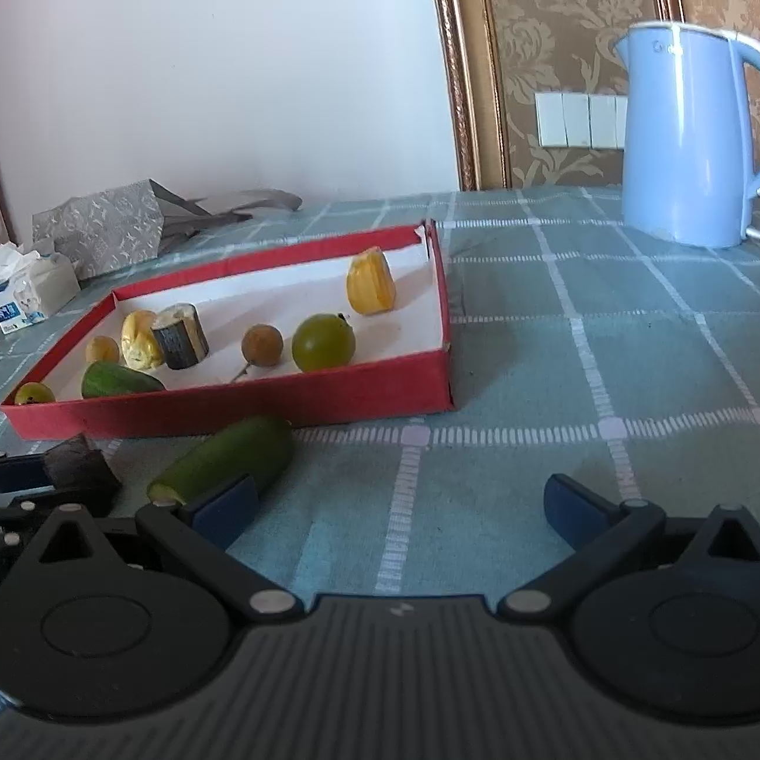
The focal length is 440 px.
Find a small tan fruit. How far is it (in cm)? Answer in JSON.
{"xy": [262, 344], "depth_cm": 25.2}
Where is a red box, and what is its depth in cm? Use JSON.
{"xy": [401, 383], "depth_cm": 19.4}
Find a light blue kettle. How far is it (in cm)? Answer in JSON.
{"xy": [691, 183], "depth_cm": 32.9}
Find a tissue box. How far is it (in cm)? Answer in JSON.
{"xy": [41, 289], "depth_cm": 44.8}
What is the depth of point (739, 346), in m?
0.21
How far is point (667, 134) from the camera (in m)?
0.33
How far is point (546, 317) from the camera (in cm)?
27.3
